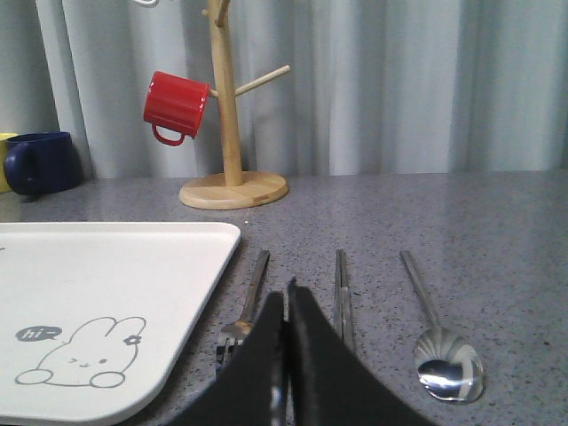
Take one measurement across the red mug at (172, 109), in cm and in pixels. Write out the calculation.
True size ≈ 6.7 cm
Opposite edges: (145, 103), (201, 117)
Size in the image = √((201 - 145)² + (117 - 103)²) = 58 px
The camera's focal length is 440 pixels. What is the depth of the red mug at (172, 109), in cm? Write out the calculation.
Distance from the camera = focal length × true size / size in the image = 440 × 6.7 / 58 = 50.8 cm
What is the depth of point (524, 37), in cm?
59.0
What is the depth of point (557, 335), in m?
0.28
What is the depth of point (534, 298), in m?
0.32
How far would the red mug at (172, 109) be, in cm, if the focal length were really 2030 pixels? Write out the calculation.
Distance from the camera = focal length × true size / size in the image = 2030 × 6.7 / 58 = 234.5 cm
